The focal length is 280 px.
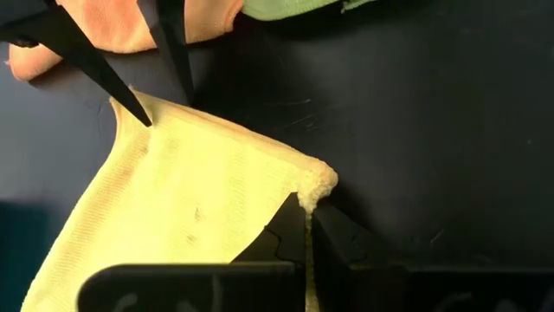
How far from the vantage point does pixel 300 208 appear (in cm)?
8.9

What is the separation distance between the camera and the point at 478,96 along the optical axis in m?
0.114

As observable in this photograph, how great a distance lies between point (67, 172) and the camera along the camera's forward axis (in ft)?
0.759

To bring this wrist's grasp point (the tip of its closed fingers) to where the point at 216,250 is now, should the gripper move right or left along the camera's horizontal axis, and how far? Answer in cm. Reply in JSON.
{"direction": "left", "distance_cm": 4.1}

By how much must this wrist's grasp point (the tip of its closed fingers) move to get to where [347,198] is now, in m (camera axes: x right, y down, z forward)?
(0.021, -0.001, 0.016)

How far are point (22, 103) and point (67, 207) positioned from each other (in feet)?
0.601

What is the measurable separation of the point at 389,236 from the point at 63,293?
0.643 ft

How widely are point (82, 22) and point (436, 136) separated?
29.9 centimetres

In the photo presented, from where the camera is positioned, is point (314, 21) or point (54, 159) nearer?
point (314, 21)

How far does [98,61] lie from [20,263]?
0.614 feet

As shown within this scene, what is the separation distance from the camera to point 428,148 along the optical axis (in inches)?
4.61

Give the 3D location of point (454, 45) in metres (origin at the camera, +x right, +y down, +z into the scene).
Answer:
(0.079, -0.051, 0.125)

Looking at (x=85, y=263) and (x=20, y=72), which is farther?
(x=20, y=72)

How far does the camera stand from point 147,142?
0.603ft

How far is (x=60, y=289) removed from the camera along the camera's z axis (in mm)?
174

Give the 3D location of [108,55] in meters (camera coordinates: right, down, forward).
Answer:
(-0.158, -0.096, 0.257)

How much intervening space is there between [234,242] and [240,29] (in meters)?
0.139

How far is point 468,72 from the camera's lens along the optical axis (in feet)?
0.390

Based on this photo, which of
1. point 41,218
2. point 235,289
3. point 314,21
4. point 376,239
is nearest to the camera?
point 235,289

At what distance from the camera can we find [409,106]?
4.95 inches

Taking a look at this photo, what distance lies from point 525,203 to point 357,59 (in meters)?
0.094

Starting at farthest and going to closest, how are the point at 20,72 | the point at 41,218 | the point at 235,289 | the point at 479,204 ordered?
the point at 20,72 → the point at 41,218 → the point at 479,204 → the point at 235,289

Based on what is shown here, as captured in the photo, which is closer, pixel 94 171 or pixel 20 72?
pixel 94 171

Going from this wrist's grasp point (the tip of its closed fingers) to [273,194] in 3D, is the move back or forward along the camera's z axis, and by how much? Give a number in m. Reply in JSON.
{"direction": "forward", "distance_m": 0.023}

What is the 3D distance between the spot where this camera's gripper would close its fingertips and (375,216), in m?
0.032

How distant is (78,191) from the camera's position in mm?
217

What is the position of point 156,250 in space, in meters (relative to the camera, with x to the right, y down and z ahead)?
(-0.069, 0.051, 0.156)
